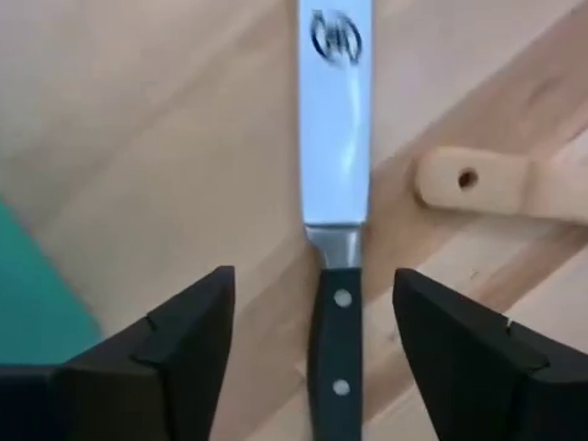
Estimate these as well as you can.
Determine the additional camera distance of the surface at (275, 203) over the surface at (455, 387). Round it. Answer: ~3 inches
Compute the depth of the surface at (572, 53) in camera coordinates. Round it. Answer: ~6 inches
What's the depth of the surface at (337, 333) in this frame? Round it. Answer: ~6 inches
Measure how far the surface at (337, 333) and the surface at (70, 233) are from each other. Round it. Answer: ~4 inches
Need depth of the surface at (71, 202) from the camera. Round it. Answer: ~6 inches
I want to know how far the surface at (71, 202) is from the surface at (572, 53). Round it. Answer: ~8 inches
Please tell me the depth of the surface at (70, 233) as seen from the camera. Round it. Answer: ~6 inches
